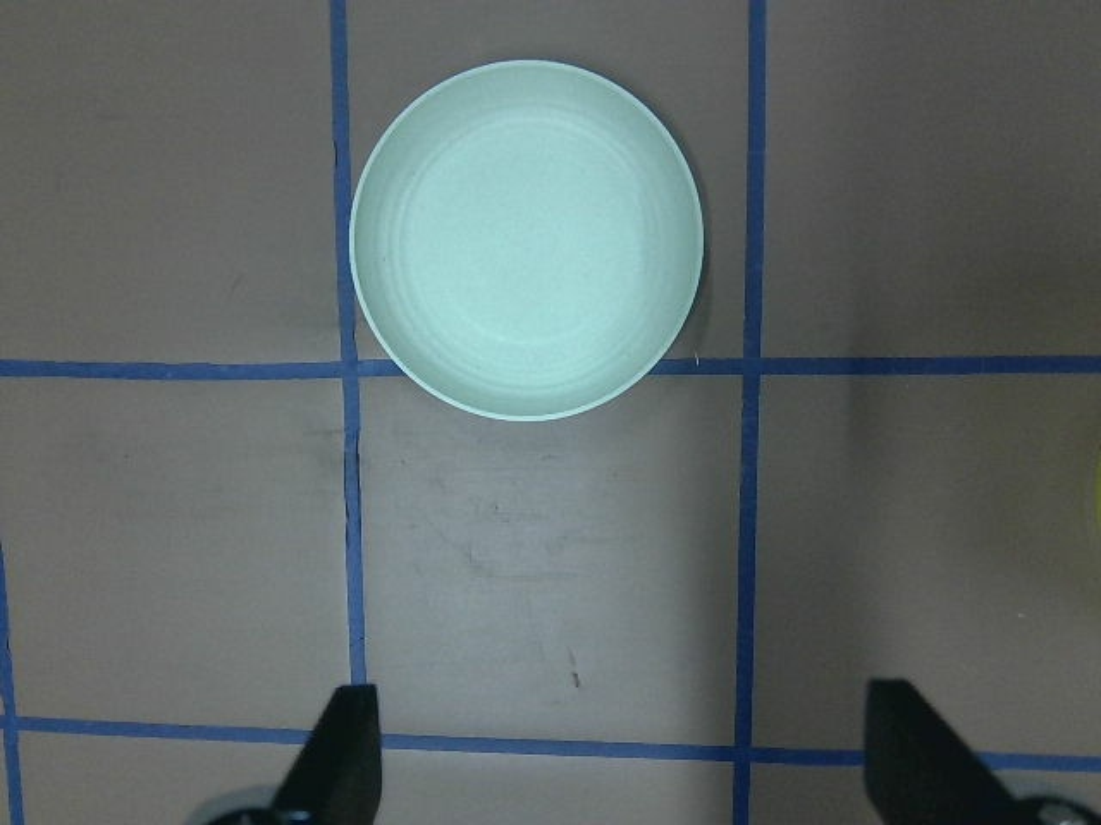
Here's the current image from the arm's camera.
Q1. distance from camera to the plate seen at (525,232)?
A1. 46.8 cm

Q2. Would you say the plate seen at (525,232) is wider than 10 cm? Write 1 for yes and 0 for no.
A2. 1

